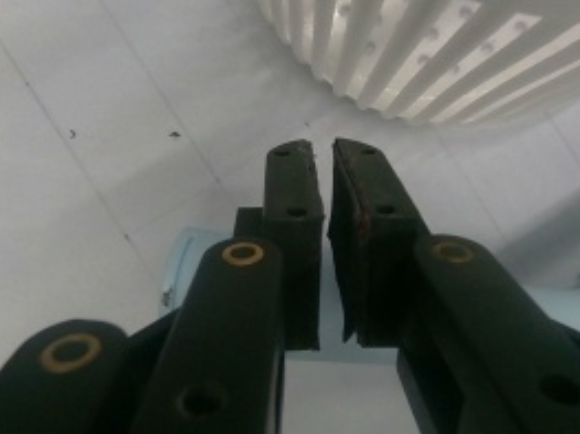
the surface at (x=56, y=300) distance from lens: 136 mm
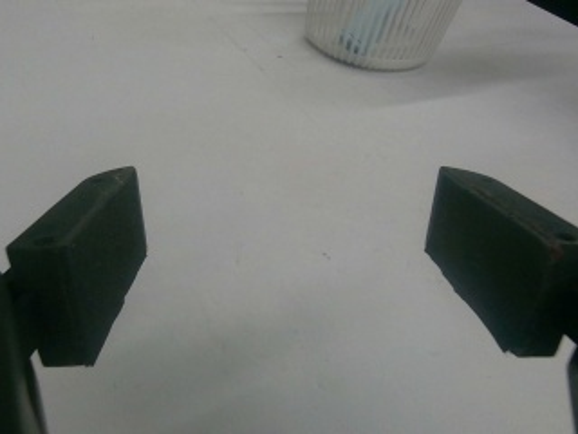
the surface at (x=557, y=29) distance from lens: 574 mm
